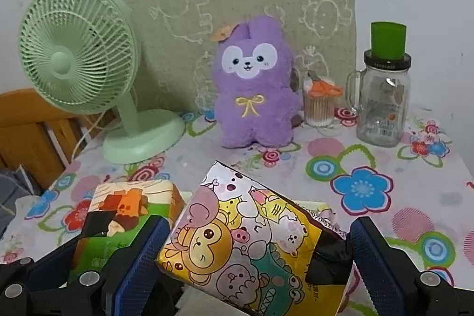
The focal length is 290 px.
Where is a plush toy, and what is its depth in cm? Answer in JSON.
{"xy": [258, 104], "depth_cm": 42.9}
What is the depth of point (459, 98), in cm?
49.2
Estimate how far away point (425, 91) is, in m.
0.500
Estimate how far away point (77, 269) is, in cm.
11.6
